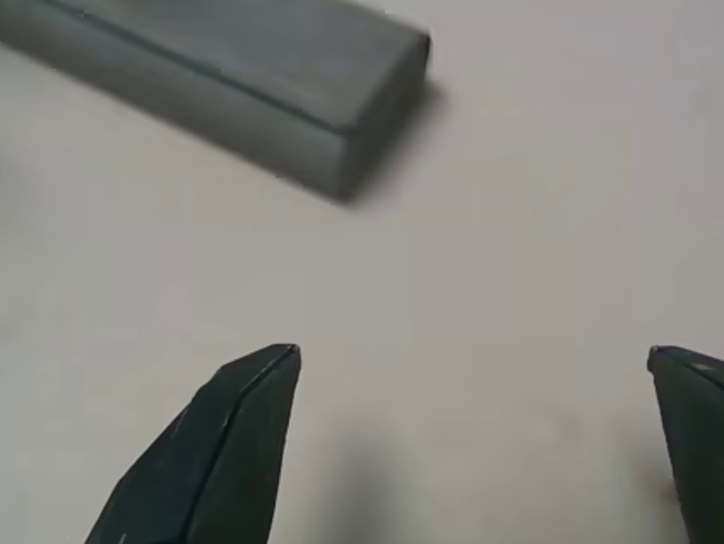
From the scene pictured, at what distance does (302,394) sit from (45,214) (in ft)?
0.290

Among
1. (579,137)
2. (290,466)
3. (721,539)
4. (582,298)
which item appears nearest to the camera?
(721,539)

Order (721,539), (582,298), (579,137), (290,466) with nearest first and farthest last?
(721,539) → (290,466) → (582,298) → (579,137)

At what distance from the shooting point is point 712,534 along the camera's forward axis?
9.2cm

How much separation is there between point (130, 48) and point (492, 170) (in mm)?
112

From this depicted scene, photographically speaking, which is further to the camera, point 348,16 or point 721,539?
point 348,16

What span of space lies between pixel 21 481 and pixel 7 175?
8.9 centimetres

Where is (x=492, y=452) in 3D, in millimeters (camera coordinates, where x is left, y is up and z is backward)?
(-32, -44, -161)

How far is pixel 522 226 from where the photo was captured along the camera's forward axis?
19.7cm

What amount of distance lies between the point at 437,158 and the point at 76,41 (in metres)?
0.114

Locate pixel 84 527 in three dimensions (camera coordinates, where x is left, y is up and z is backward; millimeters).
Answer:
(61, -56, -148)

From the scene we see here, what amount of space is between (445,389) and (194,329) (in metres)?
0.066

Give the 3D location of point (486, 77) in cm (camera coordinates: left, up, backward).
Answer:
(-4.2, 6.5, -22.9)

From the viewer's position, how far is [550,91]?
22.7 centimetres

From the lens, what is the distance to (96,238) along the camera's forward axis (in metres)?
0.187

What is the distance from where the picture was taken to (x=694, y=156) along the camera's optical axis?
0.216 metres

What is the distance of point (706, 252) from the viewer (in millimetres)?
196

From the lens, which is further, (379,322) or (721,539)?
(379,322)

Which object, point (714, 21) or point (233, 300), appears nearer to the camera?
point (233, 300)

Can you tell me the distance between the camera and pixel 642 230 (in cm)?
19.9

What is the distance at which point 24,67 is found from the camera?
219 millimetres

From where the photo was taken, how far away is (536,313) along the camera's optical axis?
182 mm

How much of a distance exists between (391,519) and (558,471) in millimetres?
43
